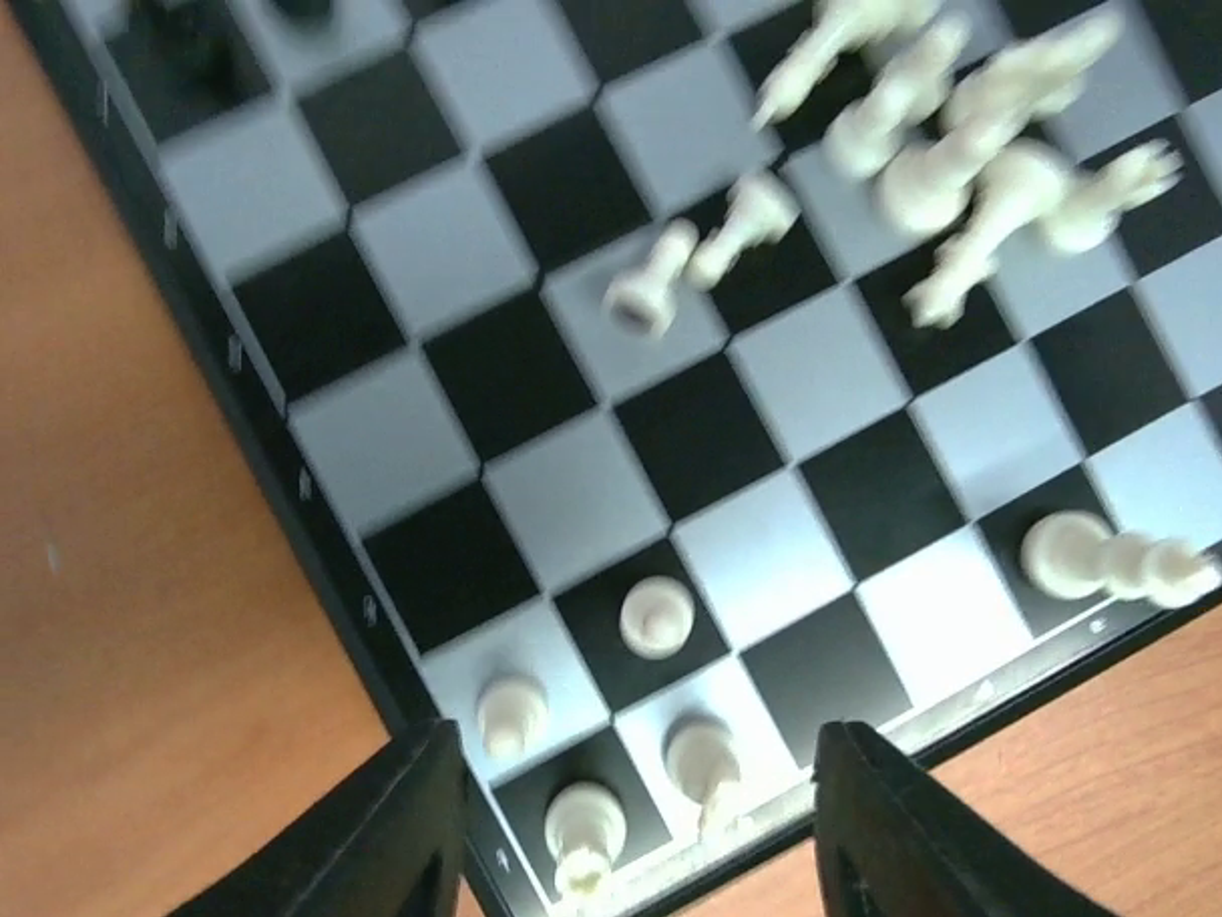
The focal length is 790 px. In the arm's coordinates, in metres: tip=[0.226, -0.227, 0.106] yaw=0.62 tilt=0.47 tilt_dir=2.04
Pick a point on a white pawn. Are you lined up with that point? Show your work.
White pawn: at (640, 292)
Going straight down, the gripper lands at: (614, 650)
Gap right in the image: about 0.006 m
Gap up in the image: about 0.078 m
Image right, in the arm's axes = (cos(yaw), sin(yaw)) = (cos(0.62), sin(0.62)) = (0.814, 0.581)
Image up, in the arm's axes = (-sin(yaw), cos(yaw)) = (-0.581, 0.814)
Move = gap right * image right + gap up * image up = 0.006 * (0.814, 0.581) + 0.078 * (-0.581, 0.814) = (-0.040, 0.067) m
New position = tip + move = (0.226, -0.227) + (-0.040, 0.067) = (0.186, -0.160) m
Distance to move = sqrt((-0.040)^2 + 0.067^2) = 0.078 m
Lined up (within 0.02 m)? 0.078 >= 0.02, so no
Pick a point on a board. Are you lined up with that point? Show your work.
Board: at (386, 222)
Going straight down, the gripper lands at: (614, 650)
Gap right in the image: about -0.051 m
Gap up in the image: about 0.097 m
Image right, in the arm's axes = (cos(yaw), sin(yaw)) = (cos(0.62), sin(0.62)) = (0.814, 0.581)
Image up, in the arm's axes = (-sin(yaw), cos(yaw)) = (-0.581, 0.814)
Move = gap right * image right + gap up * image up = -0.051 * (0.814, 0.581) + 0.097 * (-0.581, 0.814) = (-0.098, 0.049) m
New position = tip + move = (0.226, -0.227) + (-0.098, 0.049) = (0.128, -0.178) m
Distance to move = sqrt((-0.098)^2 + 0.049^2) = 0.110 m
Lined up (within 0.02 m)? 0.110 >= 0.02, so no
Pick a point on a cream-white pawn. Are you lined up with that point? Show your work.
Cream-white pawn: at (1146, 171)
Going straight down, the gripper lands at: (614, 650)
Gap right in the image: about 0.109 m
Gap up in the image: about 0.101 m
Image right, in the arm's axes = (cos(yaw), sin(yaw)) = (cos(0.62), sin(0.62)) = (0.814, 0.581)
Image up, in the arm's axes = (-sin(yaw), cos(yaw)) = (-0.581, 0.814)
Move = gap right * image right + gap up * image up = 0.109 * (0.814, 0.581) + 0.101 * (-0.581, 0.814) = (0.030, 0.146) m
New position = tip + move = (0.226, -0.227) + (0.030, 0.146) = (0.256, -0.081) m
Distance to move = sqrt(0.030^2 + 0.146^2) = 0.149 m
Lined up (within 0.02 m)? 0.149 >= 0.02, so no
